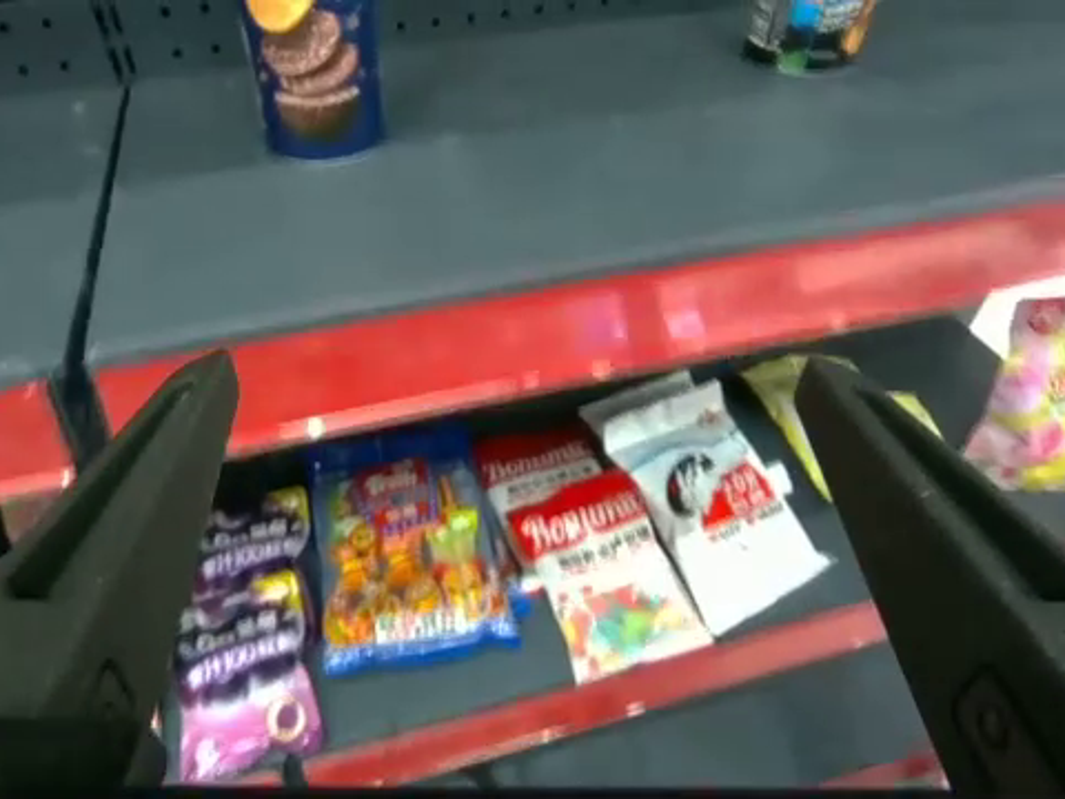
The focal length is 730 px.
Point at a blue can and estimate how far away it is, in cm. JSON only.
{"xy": [313, 45], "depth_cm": 32.6}
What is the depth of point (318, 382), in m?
0.278
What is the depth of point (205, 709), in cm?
55.4
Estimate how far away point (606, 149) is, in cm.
36.8
